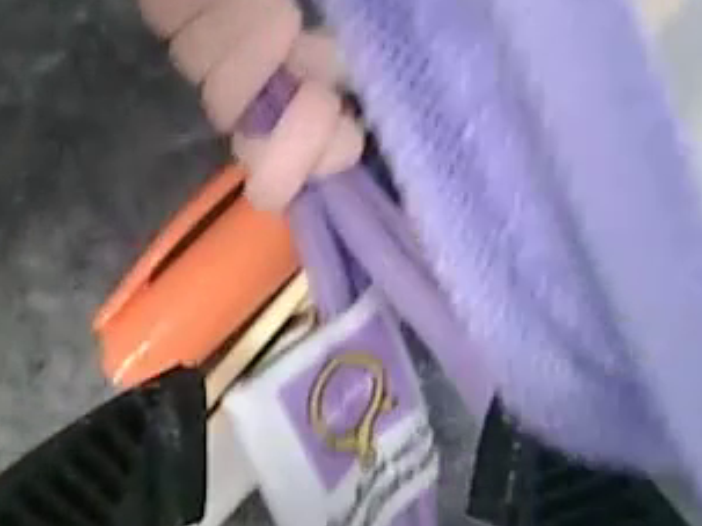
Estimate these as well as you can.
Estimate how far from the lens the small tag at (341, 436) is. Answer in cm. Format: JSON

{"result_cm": 13.1}

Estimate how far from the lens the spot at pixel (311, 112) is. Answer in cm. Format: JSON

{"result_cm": 12.9}

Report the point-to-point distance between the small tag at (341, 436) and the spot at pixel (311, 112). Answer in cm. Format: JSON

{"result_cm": 4.1}

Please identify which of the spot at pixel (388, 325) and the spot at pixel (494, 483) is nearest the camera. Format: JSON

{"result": "spot at pixel (494, 483)"}

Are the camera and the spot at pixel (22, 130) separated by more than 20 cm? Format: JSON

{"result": false}

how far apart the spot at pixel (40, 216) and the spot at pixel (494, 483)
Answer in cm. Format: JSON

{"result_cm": 6.9}

